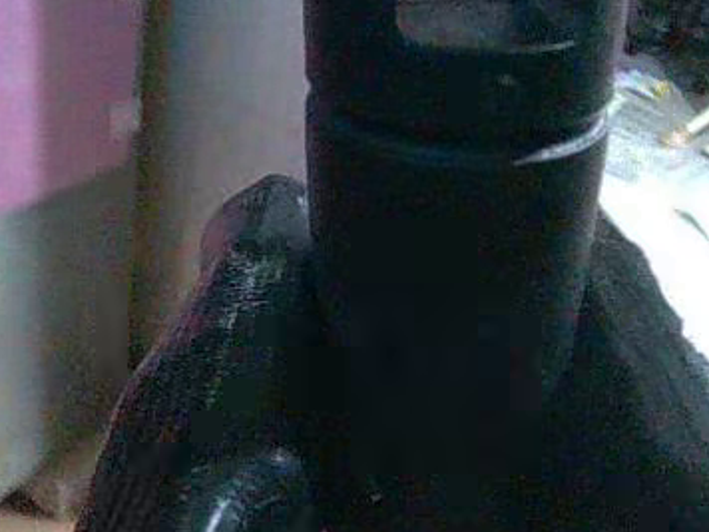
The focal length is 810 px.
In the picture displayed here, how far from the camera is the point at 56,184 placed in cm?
75.3

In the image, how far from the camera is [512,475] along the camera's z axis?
7.1 cm

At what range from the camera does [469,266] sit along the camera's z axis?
0.193 feet

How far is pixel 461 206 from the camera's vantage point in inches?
2.25

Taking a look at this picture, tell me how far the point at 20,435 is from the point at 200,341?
0.93m

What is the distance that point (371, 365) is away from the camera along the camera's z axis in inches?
2.59

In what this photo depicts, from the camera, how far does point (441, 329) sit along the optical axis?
6.2cm

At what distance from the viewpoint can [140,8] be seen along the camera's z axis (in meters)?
0.75

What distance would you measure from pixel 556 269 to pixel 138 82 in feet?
2.58

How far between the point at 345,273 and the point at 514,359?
0.01 m

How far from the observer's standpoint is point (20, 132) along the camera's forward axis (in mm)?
685

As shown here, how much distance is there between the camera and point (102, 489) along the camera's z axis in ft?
0.20

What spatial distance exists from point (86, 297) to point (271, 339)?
879mm

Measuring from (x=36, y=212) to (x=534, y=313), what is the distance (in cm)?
76.5

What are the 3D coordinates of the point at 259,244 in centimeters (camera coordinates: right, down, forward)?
(-0.8, -0.2, 7.2)

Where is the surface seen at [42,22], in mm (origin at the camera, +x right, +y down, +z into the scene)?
(-257, -200, 649)

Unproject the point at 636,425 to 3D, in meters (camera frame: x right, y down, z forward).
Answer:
(0.021, 0.012, 0.062)
